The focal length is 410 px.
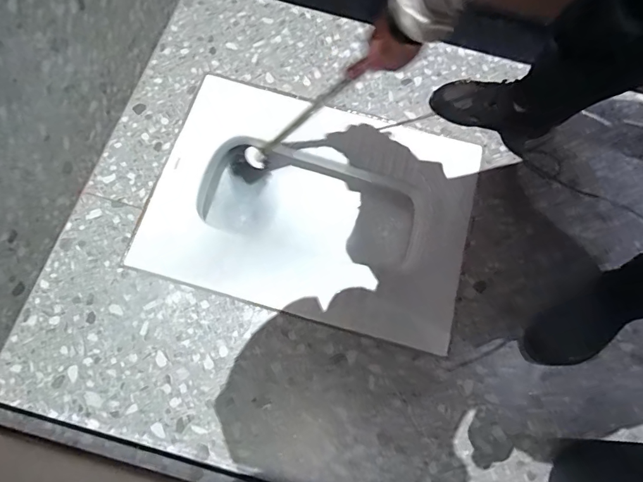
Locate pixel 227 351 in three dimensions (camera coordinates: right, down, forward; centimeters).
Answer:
(-15.6, 18.3, 68.5)

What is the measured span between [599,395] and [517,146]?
474mm

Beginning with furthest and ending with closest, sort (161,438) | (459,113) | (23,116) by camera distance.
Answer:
(459,113) → (161,438) → (23,116)

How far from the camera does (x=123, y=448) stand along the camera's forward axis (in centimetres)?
62.9

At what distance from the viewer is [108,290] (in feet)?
2.31

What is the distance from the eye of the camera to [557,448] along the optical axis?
25.46 inches

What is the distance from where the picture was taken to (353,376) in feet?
2.25

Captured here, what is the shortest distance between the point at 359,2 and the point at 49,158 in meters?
0.76

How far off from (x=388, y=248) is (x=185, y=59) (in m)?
0.57

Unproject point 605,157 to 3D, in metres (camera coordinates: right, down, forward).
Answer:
(0.566, -0.166, 0.824)

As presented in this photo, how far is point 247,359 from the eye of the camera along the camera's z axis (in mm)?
682

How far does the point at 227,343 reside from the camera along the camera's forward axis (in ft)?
2.26

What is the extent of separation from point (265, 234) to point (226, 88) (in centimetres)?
32.2

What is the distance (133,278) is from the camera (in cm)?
71.5

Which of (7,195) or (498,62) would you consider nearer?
(7,195)

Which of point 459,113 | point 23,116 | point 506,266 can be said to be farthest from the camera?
point 459,113

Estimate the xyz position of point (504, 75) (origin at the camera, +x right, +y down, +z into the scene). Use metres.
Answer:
(0.390, -0.354, 0.882)

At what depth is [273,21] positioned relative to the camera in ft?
2.96

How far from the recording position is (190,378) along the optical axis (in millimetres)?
667

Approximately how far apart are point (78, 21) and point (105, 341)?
0.50m

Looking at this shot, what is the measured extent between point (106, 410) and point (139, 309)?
160mm

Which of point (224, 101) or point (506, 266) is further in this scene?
point (224, 101)

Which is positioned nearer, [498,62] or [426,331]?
[426,331]
